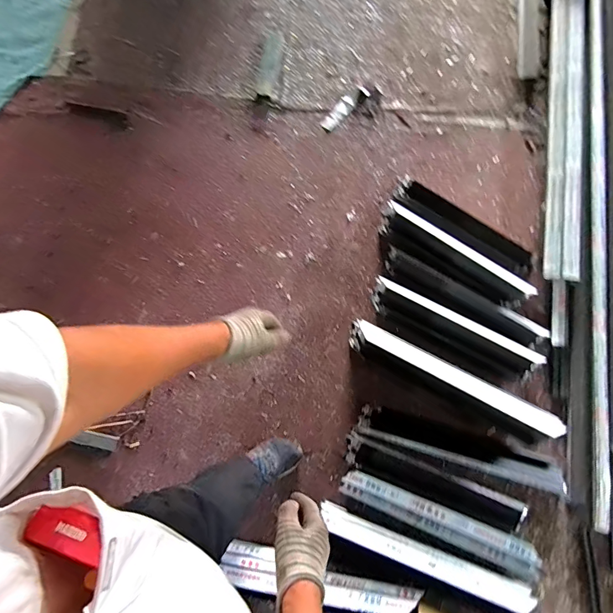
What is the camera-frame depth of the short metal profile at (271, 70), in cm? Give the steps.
Edges: (278, 32), (262, 99)
True size across the view ≈ 30.1 cm
Size in pixels = √((278 − 262)² + (99 − 32)²) = 69 px
Focal length ≈ 380 px
Depth = focal length × true size ÷ size in pixels = 380 × 30.1 ÷ 69 = 165.8 cm
